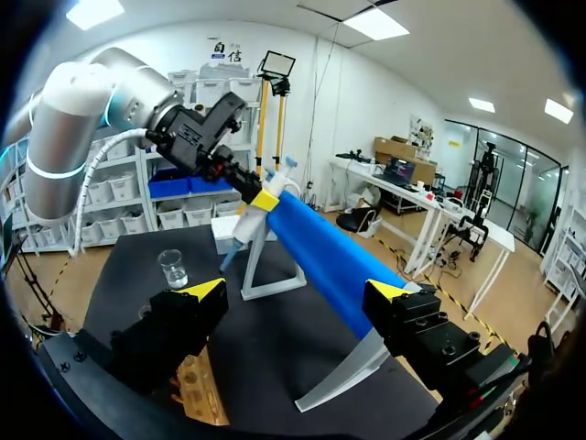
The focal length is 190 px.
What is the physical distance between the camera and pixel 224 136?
5.186 ft

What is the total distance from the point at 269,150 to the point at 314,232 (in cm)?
224.7

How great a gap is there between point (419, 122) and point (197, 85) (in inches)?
168.35

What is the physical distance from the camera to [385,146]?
9.027 ft

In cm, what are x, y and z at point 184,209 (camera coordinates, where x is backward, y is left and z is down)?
(-181.0, 119.4, -4.6)

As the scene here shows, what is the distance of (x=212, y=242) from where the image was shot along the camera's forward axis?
610 millimetres

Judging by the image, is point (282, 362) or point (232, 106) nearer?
point (232, 106)

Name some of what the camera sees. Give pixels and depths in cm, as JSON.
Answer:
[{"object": "blue bar", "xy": [320, 252], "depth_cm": 20.8}, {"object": "pipette", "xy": [245, 230], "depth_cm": 29.1}]

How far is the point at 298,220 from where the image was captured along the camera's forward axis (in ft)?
0.841

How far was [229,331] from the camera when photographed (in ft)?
1.069

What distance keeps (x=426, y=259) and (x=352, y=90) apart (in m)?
2.580

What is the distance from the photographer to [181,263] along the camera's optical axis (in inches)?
16.04

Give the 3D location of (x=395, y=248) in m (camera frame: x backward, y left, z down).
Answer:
(-2.035, -1.151, 0.410)

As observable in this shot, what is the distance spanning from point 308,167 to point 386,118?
1.826 metres

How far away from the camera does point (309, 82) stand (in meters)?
2.149

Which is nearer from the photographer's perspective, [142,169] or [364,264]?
[364,264]

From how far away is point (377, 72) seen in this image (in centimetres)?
245.8

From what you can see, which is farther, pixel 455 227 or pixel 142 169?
pixel 455 227
